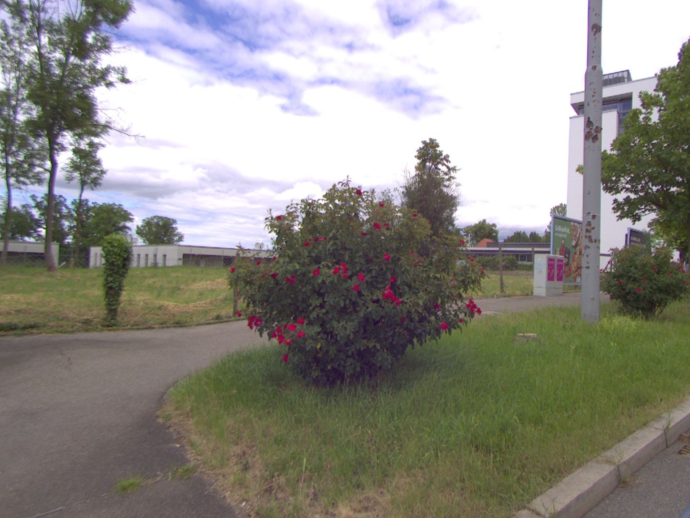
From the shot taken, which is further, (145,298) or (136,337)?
(145,298)

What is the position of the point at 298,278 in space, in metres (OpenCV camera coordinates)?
(-0.44, 0.18, 4.30)

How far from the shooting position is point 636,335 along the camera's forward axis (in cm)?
731

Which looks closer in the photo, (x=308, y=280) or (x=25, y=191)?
(x=308, y=280)

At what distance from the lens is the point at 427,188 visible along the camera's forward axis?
4597 cm

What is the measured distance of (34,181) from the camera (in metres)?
26.9

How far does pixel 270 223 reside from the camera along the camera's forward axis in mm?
4145

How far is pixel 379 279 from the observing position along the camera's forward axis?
169 inches

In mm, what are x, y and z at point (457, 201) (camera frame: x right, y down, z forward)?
(11543, -5681, 44809)

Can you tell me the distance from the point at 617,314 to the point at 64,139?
2185cm

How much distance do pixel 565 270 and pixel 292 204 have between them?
16825 millimetres

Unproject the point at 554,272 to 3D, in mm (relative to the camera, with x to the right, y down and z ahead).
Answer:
(7993, 486, 16489)

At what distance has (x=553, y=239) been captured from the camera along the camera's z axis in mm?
17863

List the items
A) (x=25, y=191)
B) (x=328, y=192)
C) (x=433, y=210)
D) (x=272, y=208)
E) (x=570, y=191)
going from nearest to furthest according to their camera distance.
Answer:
1. (x=328, y=192)
2. (x=272, y=208)
3. (x=25, y=191)
4. (x=433, y=210)
5. (x=570, y=191)

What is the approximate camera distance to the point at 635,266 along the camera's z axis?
992cm

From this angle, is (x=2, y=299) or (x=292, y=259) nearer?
(x=292, y=259)

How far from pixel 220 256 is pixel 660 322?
157 ft

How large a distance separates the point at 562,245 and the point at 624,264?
8807mm

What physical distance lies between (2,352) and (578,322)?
8837 millimetres

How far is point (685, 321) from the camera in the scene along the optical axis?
914cm

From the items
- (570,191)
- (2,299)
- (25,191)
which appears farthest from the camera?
(570,191)

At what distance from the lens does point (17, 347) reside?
6.27 meters

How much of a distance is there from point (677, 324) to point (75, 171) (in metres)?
30.8
